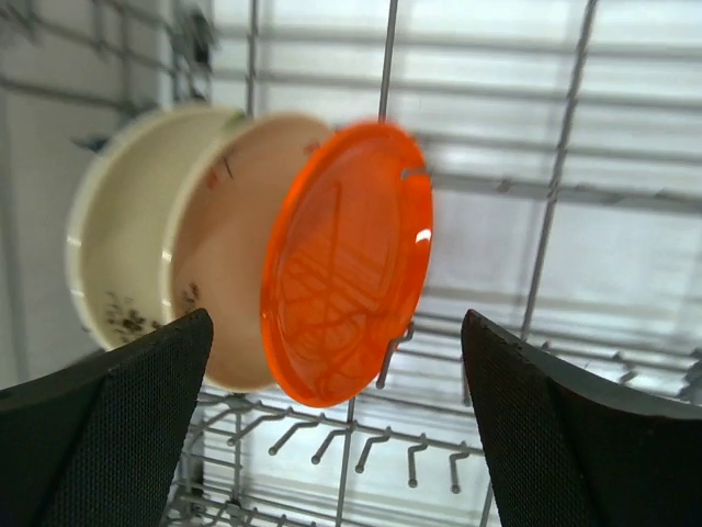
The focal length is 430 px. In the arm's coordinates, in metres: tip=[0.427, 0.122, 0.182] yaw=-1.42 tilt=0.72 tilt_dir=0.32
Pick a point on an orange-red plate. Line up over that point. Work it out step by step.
Orange-red plate: pixel (346, 264)
Where the gripper would land: (367, 265)
Error right in the picture ~ -0.010 m
Error up in the picture ~ 0.002 m
Picture right, in the arm's axes = (cos(yaw), sin(yaw)) = (cos(-1.42), sin(-1.42)) = (0.150, -0.989)
Picture up, in the arm's axes = (-sin(yaw), cos(yaw)) = (0.989, 0.150)
Move = error right * picture right + error up * picture up = -0.010 * (0.150, -0.989) + 0.002 * (0.989, 0.150) = (0.000, 0.010) m
Goal = tip + move = (0.427, 0.122) + (0.000, 0.010) = (0.427, 0.132) m
Distance to move = sqrt(0.000**2 + 0.010**2) = 0.010 m
Lined up to begin with (within 0.02 m)? 0.010 < 0.02, so yes
